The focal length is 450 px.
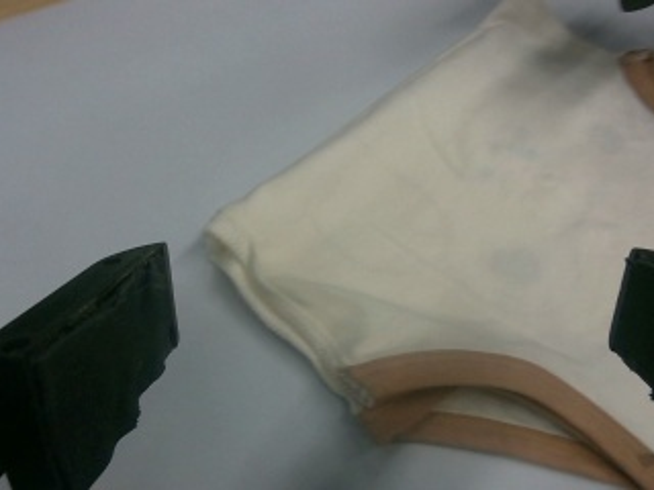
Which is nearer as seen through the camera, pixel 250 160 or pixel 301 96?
pixel 250 160

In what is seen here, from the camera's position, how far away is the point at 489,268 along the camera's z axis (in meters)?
0.179

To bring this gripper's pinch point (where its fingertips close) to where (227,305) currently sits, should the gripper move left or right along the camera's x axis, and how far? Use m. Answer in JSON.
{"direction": "left", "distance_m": 0.052}

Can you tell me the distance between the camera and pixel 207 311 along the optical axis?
0.162 metres

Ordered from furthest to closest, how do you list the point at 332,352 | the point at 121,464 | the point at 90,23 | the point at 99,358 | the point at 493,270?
the point at 90,23
the point at 493,270
the point at 332,352
the point at 121,464
the point at 99,358

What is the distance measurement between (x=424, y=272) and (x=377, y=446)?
6.8cm

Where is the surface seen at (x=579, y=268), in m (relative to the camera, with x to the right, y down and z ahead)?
(0.107, 0.010, 0.182)

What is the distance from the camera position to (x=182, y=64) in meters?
0.241

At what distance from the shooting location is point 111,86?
226 millimetres

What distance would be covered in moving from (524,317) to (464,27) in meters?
0.212

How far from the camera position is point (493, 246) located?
0.186m

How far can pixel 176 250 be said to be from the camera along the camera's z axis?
0.175m

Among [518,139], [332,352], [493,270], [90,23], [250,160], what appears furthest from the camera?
[90,23]

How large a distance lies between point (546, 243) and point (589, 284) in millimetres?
24

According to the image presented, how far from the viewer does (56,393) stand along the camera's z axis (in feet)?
0.194

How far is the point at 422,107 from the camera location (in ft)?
0.776

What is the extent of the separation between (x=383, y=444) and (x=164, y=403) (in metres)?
0.070

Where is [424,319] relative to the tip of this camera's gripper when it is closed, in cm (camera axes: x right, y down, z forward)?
(2.0, 2.0, 5.1)

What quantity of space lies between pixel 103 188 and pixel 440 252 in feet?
0.468

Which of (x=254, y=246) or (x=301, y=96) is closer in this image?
(x=254, y=246)

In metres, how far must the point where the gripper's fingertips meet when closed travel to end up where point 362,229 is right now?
0.075

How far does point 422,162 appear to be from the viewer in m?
0.212

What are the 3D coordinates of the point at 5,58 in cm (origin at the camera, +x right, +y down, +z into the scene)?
(-16.1, -9.4, 23.1)

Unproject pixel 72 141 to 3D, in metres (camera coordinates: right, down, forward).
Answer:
(-0.113, -0.046, 0.203)

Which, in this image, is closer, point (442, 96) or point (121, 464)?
point (121, 464)

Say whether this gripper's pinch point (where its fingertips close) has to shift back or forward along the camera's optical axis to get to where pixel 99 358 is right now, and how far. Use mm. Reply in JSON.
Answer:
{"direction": "back", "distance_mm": 46}
